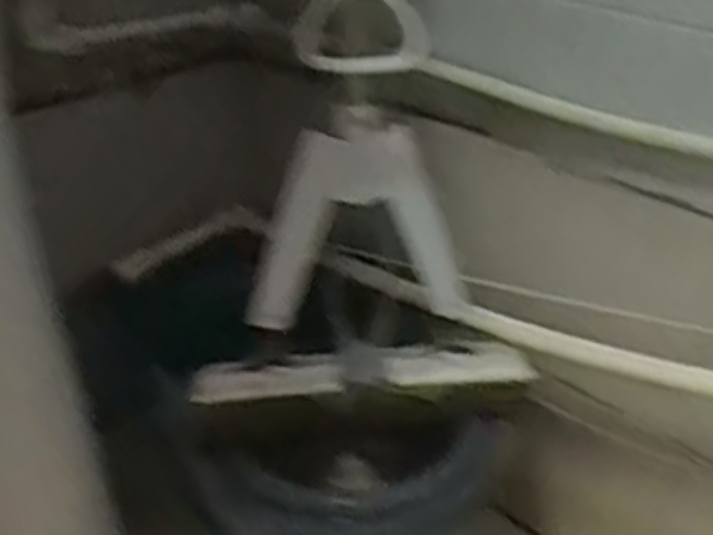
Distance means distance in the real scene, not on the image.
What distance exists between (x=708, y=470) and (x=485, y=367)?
0.21m

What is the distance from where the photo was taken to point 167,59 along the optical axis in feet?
3.54

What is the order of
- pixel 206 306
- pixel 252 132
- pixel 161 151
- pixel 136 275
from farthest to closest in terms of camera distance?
pixel 252 132
pixel 161 151
pixel 206 306
pixel 136 275

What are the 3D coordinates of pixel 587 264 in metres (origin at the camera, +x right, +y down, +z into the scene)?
(0.178, -0.002, 0.772)

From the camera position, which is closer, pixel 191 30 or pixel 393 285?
pixel 393 285

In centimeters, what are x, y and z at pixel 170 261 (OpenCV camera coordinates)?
(-19.4, -0.6, 103.6)

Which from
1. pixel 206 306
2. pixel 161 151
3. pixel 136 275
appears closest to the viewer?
pixel 136 275

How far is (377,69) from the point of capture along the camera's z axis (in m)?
0.67

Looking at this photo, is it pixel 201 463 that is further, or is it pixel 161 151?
pixel 161 151

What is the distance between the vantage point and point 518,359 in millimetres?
789

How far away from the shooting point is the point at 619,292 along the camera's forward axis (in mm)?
769

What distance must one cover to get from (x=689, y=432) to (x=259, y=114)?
30.66 inches

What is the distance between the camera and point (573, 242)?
767 mm

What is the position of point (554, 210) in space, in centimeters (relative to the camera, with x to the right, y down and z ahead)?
(15.1, -4.4, 76.1)

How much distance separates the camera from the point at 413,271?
0.77m

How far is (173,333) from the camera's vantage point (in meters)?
1.12

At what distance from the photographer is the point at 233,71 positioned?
4.101 feet

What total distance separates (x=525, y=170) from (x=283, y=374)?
0.24 meters

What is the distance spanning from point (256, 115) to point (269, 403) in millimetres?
693

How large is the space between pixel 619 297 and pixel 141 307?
51.5 cm

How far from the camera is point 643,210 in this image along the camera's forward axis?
0.75 metres

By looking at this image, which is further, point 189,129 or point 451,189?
point 189,129

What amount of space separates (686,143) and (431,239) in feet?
0.65
